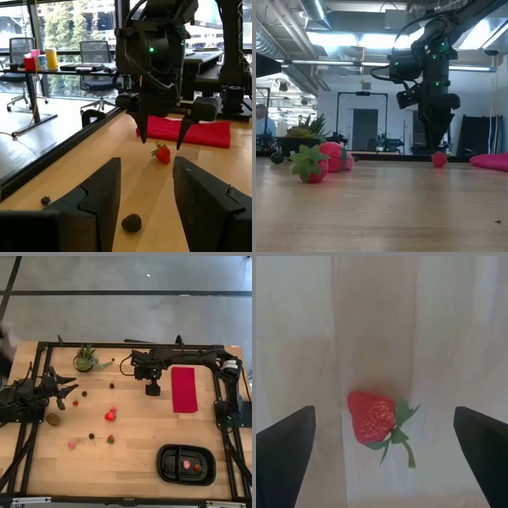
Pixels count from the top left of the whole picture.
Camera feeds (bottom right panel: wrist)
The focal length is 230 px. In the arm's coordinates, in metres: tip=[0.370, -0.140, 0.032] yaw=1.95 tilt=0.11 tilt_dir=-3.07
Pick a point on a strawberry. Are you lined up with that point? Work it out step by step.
Strawberry: pixel (374, 418)
Going straight down, the gripper lands at: (378, 410)
Error right in the image ~ -0.001 m
Error up in the image ~ -0.004 m
Image right, in the arm's axes = (cos(yaw), sin(yaw)) = (cos(1.95), sin(1.95)) = (-0.370, 0.929)
Image up, in the arm's axes = (-sin(yaw), cos(yaw)) = (-0.929, -0.370)
Move = error right * image right + error up * image up = -0.001 * (-0.370, 0.929) + (-0.004) * (-0.929, -0.370) = (0.004, 0.001) m
Target = tip + move = (0.370, -0.140) + (0.004, 0.001) = (0.374, -0.139) m
Distance to move = sqrt(0.004**2 + 0.001**2) = 0.004 m
Lined up (within 0.02 m)? 0.004 < 0.02, so yes
